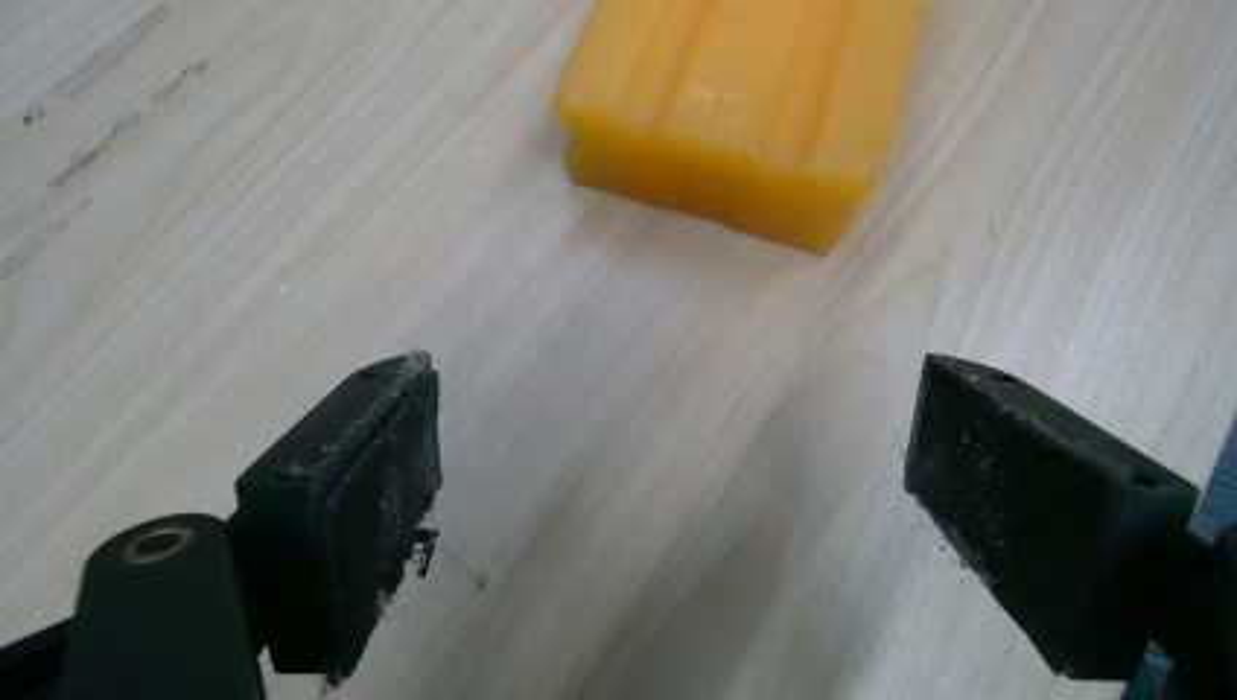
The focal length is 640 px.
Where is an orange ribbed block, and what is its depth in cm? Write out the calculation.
Pixel: (727, 100)
Edge pixels: (570, 58), (894, 132)
Size in pixels = √((894 − 570)² + (132 − 58)²) = 332 px
Physical size ≈ 7.0 cm
Distance = focal length × physical size ÷ size in pixels = 640 × 7.0 ÷ 332 = 13.5 cm
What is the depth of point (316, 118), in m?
0.173
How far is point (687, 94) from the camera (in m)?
0.133
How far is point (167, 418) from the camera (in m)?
0.146
